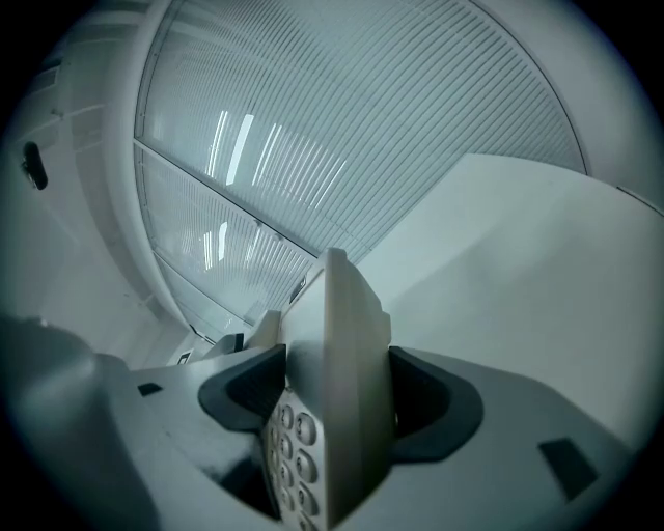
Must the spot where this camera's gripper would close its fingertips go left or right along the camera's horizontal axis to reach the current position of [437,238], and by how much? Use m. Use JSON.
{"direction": "right", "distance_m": 0.221}

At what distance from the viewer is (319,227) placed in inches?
23.15

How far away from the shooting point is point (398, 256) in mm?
383

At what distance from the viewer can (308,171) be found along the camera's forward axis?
46.7cm

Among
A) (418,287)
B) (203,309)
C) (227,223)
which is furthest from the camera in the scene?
(203,309)

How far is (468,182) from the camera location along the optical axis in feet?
0.882

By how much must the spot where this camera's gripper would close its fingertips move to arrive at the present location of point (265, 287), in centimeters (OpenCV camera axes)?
(-40.1, 7.9, 78.3)

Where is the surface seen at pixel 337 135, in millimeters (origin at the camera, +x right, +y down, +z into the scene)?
(13, -381, 380)

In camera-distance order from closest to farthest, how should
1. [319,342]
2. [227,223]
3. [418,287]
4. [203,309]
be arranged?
1. [319,342]
2. [418,287]
3. [227,223]
4. [203,309]

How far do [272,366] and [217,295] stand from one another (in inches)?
57.04

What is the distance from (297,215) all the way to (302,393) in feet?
1.920

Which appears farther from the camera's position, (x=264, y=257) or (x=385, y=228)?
(x=264, y=257)

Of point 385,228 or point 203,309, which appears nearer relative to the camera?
point 385,228

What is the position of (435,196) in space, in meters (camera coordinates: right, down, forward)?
(0.285, -0.194, 0.373)

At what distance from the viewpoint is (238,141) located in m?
0.430

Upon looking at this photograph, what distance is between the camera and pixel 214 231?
710 millimetres

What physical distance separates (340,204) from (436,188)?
30.7cm

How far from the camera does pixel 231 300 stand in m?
1.119

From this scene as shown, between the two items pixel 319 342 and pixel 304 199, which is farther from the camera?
pixel 304 199

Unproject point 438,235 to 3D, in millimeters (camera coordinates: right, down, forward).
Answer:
(217, -62, 286)

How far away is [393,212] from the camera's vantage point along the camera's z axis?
485mm

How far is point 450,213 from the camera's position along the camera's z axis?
0.283 meters

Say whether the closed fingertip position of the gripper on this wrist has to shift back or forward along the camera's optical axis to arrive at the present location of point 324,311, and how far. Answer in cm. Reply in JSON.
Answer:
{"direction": "back", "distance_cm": 3.6}

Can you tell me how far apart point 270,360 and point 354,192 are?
50.9 cm

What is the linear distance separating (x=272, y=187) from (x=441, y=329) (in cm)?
63.1

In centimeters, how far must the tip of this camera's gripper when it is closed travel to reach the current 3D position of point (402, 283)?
25.4

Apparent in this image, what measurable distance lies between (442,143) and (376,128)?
0.193m
